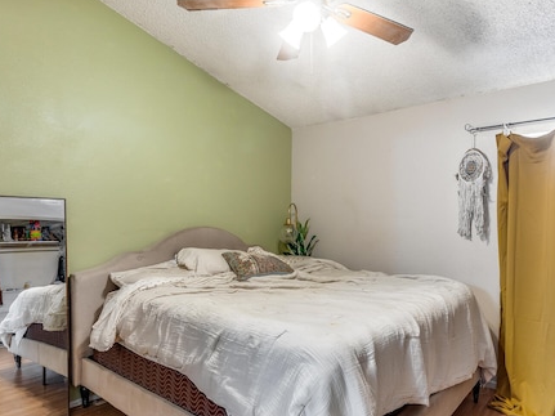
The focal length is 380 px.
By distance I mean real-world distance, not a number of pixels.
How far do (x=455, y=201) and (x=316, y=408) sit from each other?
2.23 metres

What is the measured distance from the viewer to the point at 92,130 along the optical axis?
280cm

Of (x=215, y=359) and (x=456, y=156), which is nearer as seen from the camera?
(x=215, y=359)

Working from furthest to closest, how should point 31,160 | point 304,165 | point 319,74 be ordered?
point 304,165, point 319,74, point 31,160

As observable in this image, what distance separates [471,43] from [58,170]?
9.16 feet

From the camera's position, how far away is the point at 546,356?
7.38 feet

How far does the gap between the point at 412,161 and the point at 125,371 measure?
103 inches

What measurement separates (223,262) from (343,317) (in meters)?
1.42

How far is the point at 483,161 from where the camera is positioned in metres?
2.73

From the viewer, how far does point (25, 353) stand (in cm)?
249

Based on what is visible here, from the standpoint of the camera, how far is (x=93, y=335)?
8.17 feet

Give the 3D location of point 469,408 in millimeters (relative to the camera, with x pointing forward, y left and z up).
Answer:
(2405, -1305, -1364)

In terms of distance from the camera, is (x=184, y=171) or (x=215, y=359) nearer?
(x=215, y=359)

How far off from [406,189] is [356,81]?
101cm

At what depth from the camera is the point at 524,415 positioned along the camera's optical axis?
7.40ft

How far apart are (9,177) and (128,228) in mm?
777

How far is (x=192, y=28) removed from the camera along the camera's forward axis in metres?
2.91

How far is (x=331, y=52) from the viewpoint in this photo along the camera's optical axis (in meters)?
2.78

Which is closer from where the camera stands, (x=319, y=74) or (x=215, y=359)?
(x=215, y=359)

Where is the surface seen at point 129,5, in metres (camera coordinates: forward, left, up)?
(2.85, 1.02, 1.42)

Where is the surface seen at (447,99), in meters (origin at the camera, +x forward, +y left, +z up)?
(2.99, -1.40, 0.89)

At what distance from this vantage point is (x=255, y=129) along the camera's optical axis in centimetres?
389

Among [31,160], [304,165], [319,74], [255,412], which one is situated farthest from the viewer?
[304,165]
